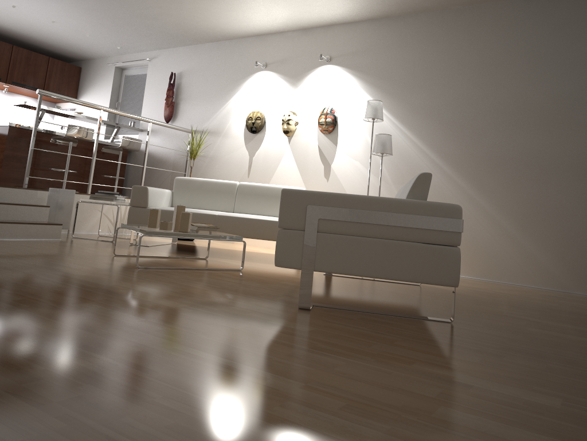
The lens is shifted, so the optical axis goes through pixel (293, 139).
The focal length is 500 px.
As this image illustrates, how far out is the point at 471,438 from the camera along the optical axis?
112cm

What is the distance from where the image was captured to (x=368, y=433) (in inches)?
43.1

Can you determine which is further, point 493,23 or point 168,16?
point 168,16

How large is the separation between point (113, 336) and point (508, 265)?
4033 mm

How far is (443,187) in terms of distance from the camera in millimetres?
5148

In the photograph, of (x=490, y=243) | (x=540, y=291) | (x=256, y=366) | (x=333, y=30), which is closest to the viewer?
(x=256, y=366)

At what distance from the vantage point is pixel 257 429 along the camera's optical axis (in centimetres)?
106

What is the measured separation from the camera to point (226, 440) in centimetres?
100

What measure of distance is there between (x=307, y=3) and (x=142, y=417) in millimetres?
5097

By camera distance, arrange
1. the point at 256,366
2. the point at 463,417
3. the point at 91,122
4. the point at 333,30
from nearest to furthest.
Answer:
the point at 463,417, the point at 256,366, the point at 333,30, the point at 91,122

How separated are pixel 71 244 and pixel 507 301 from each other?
3.54 meters

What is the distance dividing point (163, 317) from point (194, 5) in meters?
4.70

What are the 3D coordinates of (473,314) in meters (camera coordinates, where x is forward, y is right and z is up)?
(2.76, 0.99, -0.96)

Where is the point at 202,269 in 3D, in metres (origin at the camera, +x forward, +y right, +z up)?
(3.56, -0.65, -0.92)

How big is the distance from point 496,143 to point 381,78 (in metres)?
1.47

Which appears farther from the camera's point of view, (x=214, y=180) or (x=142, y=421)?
(x=214, y=180)

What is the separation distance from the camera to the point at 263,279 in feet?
11.0

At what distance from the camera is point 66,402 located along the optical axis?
1106mm

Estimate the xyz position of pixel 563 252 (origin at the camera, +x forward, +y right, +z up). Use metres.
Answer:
(4.47, 2.40, -1.00)

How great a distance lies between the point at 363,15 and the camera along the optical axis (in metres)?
5.86

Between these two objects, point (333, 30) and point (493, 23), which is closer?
point (493, 23)

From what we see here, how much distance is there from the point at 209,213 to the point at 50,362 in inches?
135

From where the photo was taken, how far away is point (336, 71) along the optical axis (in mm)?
6094
